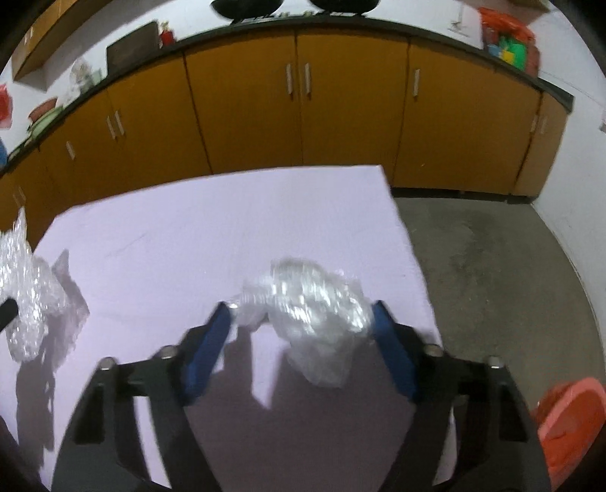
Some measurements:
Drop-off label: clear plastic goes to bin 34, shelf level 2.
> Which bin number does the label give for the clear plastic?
The label says the clear plastic goes to bin 34.
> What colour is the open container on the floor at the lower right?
Orange-red
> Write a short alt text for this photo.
A gripper holds a crumpled piece of clear plastic over a cloth-covered table in a room with wooden cabinets.
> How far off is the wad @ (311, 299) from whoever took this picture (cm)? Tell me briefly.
Looks like 10.0 centimetres.
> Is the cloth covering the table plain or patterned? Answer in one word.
Plain
